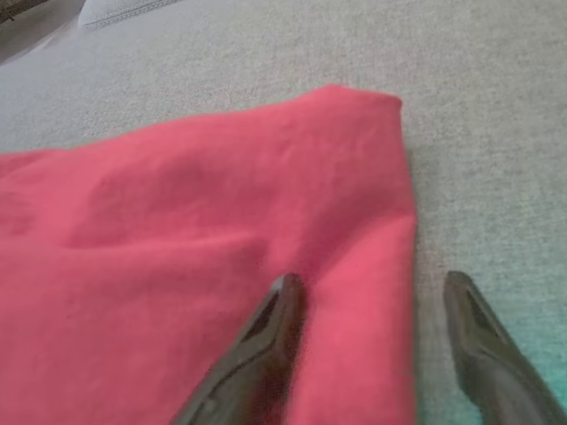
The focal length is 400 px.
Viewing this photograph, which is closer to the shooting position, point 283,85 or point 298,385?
point 298,385

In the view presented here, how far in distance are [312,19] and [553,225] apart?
0.163 m

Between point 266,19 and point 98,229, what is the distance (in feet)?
0.538

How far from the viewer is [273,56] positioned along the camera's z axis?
0.649ft

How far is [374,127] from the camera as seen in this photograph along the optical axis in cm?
11.5

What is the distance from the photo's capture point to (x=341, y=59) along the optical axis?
0.174 metres

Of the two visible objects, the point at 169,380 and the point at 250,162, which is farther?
the point at 250,162

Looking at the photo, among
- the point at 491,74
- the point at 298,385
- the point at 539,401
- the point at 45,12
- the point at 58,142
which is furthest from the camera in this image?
the point at 45,12

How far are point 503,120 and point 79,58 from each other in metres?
0.286

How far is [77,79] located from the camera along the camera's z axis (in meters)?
0.279

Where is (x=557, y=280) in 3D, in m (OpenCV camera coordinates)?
(0.065, 0.016, 0.084)

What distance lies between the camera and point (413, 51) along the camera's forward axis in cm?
15.9

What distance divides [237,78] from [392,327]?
147 millimetres

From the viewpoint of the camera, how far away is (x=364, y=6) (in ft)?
0.657

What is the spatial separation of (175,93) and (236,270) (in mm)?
132

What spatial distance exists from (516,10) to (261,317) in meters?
0.157

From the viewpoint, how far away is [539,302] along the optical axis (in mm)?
83

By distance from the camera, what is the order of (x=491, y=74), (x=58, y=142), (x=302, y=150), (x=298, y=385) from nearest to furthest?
1. (x=298, y=385)
2. (x=302, y=150)
3. (x=491, y=74)
4. (x=58, y=142)

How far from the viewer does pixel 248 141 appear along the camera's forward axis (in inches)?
4.61

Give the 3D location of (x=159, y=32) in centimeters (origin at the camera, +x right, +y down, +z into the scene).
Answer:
(-7.6, -11.4, 28.6)

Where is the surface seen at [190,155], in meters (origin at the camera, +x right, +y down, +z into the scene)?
(-0.024, -0.015, 0.117)

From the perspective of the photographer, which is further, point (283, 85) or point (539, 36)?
point (283, 85)

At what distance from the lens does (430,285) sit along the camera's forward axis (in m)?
0.097
